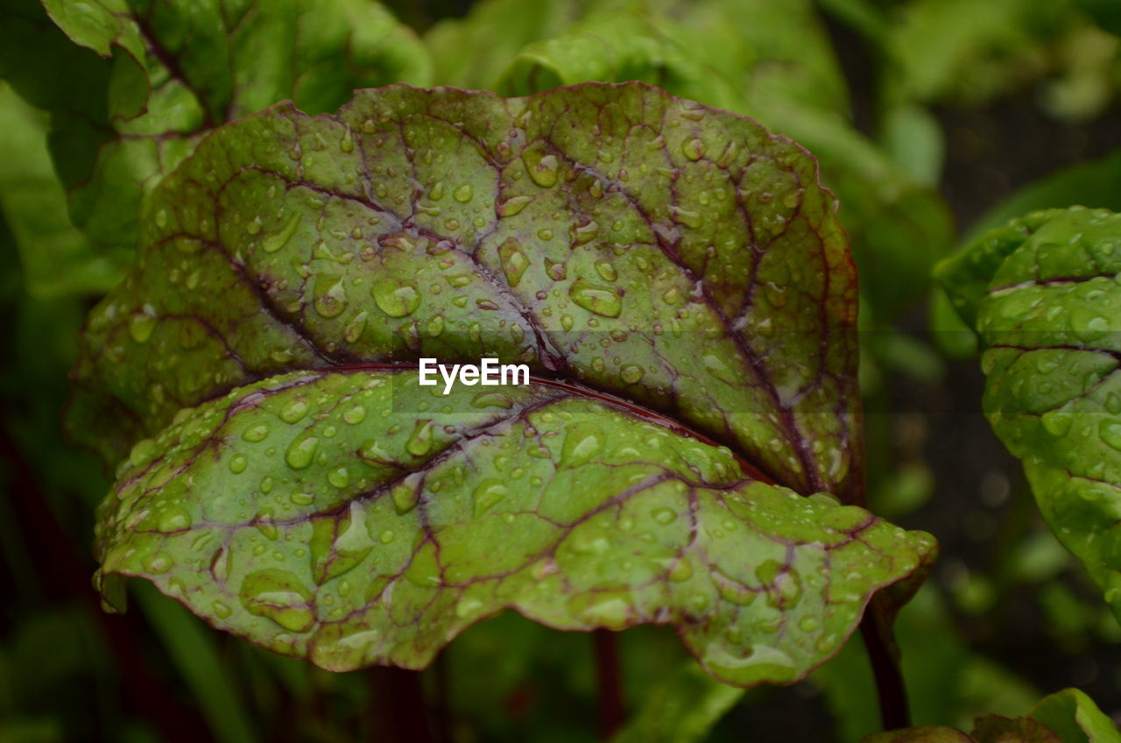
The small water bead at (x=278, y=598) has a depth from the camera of 141 millimeters.
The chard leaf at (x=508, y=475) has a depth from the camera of 146 millimeters.
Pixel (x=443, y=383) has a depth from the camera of 153 millimeters.
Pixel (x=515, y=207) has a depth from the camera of 156 millimeters.
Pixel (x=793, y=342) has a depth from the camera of 162 millimeters.
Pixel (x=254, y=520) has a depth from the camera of 145 millimeters.
